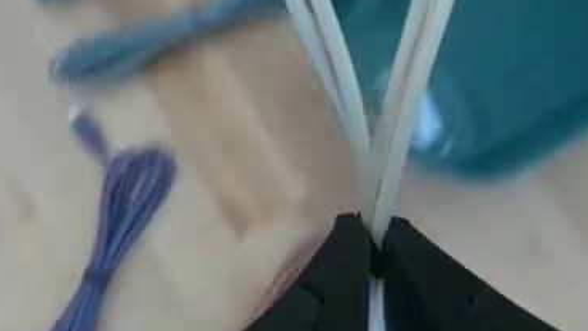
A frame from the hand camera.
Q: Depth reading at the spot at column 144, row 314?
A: 279 millimetres
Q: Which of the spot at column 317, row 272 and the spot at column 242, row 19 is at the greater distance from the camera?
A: The spot at column 242, row 19
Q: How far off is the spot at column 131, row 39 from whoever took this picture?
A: 287 millimetres
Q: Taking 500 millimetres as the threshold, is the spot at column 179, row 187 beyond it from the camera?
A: No
